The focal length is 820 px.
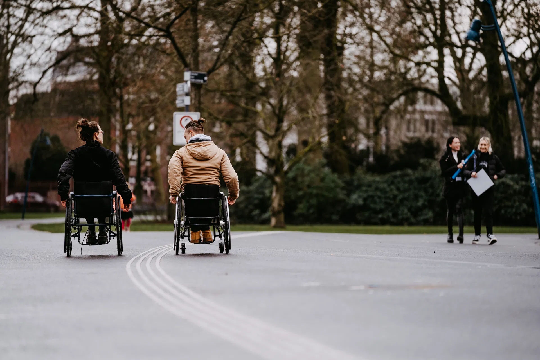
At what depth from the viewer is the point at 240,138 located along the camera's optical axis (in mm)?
31203

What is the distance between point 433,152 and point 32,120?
56.5ft

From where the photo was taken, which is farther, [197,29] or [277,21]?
[277,21]

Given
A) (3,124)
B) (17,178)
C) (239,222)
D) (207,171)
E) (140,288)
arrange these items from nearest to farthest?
1. (140,288)
2. (207,171)
3. (239,222)
4. (3,124)
5. (17,178)

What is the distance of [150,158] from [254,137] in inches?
843

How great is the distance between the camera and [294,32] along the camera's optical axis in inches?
1076

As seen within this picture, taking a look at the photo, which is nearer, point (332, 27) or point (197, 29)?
point (197, 29)

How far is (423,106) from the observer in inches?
1580

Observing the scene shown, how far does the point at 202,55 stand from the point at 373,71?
666 centimetres

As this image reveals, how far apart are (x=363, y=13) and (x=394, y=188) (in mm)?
7568

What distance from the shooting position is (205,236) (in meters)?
11.5

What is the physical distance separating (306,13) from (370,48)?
119 inches

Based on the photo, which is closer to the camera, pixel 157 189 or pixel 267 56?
pixel 267 56

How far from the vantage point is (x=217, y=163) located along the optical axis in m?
11.2

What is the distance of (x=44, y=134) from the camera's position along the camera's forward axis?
1921 inches

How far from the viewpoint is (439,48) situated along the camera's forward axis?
2777cm

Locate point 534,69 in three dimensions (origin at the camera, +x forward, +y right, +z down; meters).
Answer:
(26.09, 8.42, -3.53)

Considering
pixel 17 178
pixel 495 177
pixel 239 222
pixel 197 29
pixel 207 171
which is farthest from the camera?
pixel 17 178

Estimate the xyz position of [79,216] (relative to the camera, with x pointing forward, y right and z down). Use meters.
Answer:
(11.16, -2.60, 0.50)

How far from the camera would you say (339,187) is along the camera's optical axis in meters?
33.1

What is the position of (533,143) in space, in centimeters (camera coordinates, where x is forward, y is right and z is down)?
(3231, 1039, -144)

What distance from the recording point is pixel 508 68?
19078mm

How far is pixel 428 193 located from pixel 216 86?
29.7 ft
